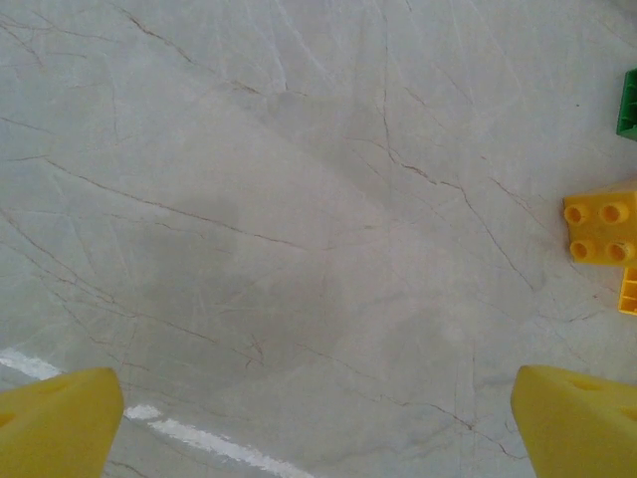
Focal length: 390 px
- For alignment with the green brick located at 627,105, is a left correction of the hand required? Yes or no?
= No.
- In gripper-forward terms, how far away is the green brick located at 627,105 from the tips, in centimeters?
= 12.7
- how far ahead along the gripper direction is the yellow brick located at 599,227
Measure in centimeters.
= 8.1
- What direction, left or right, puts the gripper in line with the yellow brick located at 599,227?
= right
